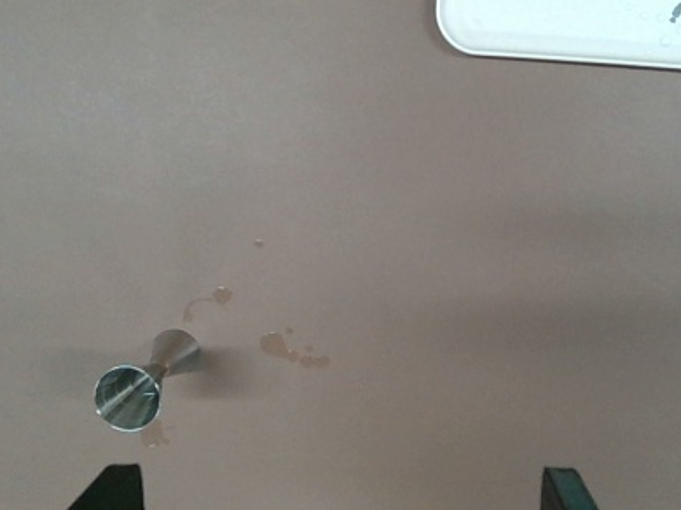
closer to viewer the surface at (x=550, y=84) vs the surface at (x=39, y=482):
The surface at (x=550, y=84)
straight-line distance the small metal jigger at (x=144, y=383) to the surface at (x=21, y=308):
17.8 cm
camera range to the surface at (x=21, y=308):
59.7 cm
the small metal jigger at (x=144, y=383) z distance from camera:
48.9 cm
depth of the surface at (x=161, y=315):
59.1 cm
depth reading for the surface at (x=636, y=486):
58.9 cm
the surface at (x=203, y=177) depth (from camera):
57.0 cm
the surface at (x=203, y=177) → the surface at (x=463, y=2) length:
25.4 cm
